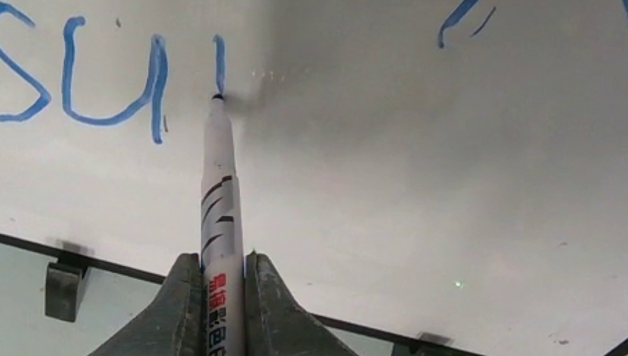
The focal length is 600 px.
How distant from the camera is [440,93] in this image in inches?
6.66

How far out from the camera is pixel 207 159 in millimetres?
160

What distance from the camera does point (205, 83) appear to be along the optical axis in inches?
6.76

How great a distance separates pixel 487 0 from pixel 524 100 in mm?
32

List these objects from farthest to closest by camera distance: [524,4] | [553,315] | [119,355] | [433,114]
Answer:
[553,315]
[433,114]
[524,4]
[119,355]

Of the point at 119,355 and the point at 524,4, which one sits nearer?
the point at 119,355

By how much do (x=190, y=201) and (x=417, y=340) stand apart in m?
0.11

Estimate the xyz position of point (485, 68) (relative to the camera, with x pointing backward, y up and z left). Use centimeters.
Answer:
(-16.3, 2.8, -4.4)

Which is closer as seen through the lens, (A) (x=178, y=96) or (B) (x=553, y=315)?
(A) (x=178, y=96)

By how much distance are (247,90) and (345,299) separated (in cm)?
10.1

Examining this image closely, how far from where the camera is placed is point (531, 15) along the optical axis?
0.15 meters

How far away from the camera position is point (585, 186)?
188mm

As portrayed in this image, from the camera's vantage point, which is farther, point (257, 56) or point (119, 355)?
point (257, 56)

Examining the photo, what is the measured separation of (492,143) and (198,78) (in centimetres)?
8.6

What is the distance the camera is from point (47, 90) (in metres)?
0.18

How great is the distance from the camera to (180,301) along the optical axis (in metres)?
0.10

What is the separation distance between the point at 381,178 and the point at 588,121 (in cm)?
5.8

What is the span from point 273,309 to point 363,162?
0.308ft

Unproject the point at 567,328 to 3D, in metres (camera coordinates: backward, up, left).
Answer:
(-0.236, -0.057, -0.094)

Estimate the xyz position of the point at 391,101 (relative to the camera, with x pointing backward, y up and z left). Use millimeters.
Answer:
(-172, 21, -21)

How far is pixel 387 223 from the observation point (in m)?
0.20

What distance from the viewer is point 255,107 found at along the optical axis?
6.94 inches

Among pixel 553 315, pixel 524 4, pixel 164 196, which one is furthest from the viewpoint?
pixel 553 315
